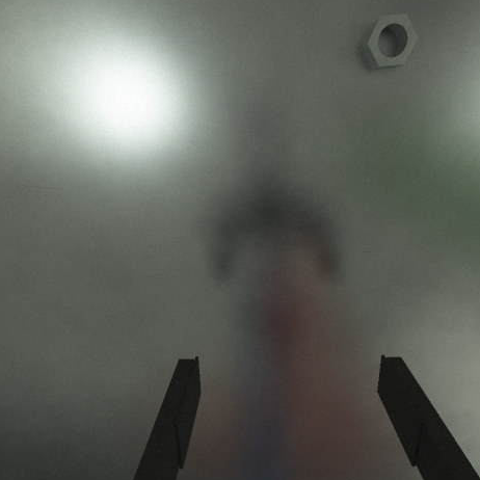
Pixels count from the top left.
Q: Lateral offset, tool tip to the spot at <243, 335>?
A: 0.8 inches left.
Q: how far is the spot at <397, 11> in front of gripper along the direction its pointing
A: ~1.6 inches.
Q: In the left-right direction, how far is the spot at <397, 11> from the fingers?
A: 1.6 inches right.
